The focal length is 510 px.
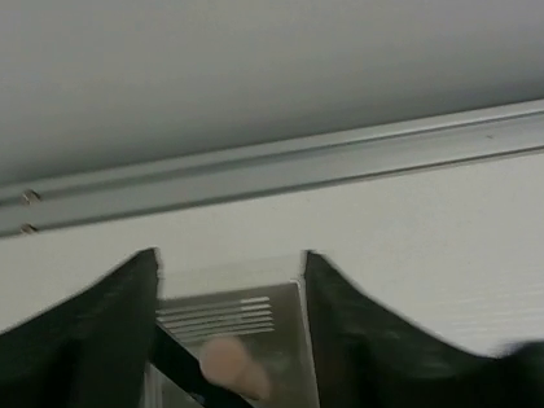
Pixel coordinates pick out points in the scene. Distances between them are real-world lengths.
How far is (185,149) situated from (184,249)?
9.8 cm

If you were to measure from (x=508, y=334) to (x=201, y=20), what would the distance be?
0.26 metres

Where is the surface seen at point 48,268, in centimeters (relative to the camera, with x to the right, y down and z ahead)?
(-15.3, 4.4, 34.0)

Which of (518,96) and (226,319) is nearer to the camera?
(226,319)

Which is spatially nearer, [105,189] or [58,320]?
[58,320]

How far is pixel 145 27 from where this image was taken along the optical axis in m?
0.30

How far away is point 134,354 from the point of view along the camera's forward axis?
115 mm

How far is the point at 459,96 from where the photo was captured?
1.316 ft

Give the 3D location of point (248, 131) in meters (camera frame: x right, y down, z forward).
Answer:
(-0.019, -0.057, 0.398)

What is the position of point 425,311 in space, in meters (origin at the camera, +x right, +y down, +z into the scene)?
(0.094, 0.066, 0.317)

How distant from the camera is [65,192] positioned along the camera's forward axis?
1.263 feet

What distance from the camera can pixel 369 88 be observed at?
1.238 ft

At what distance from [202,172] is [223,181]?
0.02 m

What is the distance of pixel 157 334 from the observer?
201mm

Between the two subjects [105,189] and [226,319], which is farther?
[105,189]

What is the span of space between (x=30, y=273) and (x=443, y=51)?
324 mm

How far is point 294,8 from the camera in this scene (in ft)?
1.00

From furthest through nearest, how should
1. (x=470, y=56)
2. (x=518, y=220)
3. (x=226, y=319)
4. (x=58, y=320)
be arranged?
(x=470, y=56), (x=518, y=220), (x=226, y=319), (x=58, y=320)

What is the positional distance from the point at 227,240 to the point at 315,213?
0.06 m

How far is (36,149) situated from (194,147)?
12.1 centimetres

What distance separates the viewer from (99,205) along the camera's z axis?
0.38 m

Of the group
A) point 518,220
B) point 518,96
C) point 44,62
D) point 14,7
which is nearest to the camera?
point 14,7

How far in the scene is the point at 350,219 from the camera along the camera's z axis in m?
0.34
